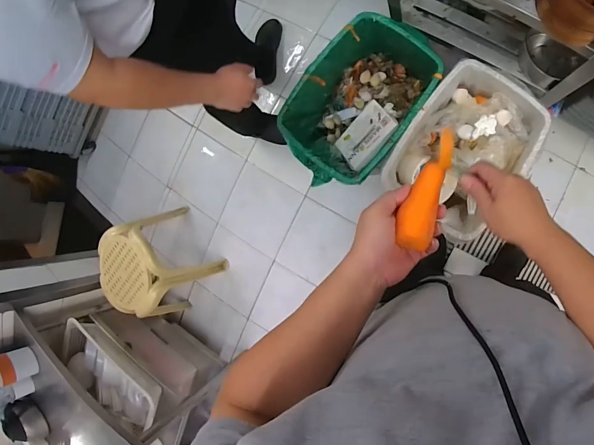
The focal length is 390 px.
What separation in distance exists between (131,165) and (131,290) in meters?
0.69

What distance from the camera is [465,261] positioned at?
4.341ft

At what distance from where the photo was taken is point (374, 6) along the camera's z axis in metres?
1.46

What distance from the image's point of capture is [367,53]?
3.365 feet

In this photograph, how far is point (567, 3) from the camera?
387 mm

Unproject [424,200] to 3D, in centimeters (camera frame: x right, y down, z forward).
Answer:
(15.6, -2.7, 45.2)

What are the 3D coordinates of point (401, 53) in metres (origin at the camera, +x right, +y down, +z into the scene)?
(0.292, -0.499, 1.023)

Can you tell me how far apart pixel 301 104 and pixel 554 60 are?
0.69 meters

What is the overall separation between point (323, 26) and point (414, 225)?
1313 millimetres

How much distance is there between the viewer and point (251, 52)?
1.51m

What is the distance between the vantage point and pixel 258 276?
1627mm

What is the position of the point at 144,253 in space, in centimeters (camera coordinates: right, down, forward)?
(-54.1, 12.3, 126.6)

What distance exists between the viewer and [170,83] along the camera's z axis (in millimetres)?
690

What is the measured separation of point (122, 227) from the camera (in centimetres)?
135.3

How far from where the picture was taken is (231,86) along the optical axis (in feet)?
2.42

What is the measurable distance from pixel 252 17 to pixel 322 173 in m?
1.02
